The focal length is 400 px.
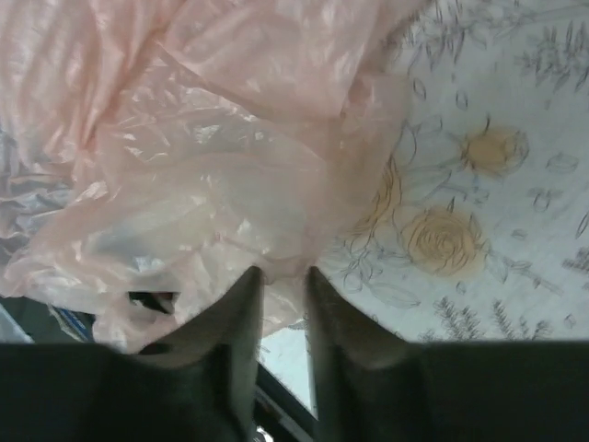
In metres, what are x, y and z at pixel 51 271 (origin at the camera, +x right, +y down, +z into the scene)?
(-0.107, 0.022, 0.171)

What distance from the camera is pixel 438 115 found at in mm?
149

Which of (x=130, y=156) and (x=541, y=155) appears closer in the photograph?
(x=541, y=155)

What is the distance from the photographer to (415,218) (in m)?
0.161

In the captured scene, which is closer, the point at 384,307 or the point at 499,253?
the point at 499,253

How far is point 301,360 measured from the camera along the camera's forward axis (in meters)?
0.202

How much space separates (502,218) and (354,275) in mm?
64

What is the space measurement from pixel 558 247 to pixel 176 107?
0.154m

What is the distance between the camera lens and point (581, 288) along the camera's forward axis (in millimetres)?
141

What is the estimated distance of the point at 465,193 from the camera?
0.495ft

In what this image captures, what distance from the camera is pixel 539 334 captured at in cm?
15.0

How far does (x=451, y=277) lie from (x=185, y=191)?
11.2cm

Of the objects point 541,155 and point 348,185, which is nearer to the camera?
point 541,155

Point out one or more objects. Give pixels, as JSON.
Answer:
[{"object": "pink film", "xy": [167, 139]}]

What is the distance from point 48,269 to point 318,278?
4.89 inches

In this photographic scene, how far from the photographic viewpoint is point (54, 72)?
17.2 cm

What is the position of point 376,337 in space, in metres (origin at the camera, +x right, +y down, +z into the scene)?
(0.017, 0.024, 0.081)

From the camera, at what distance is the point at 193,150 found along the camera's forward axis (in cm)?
16.0
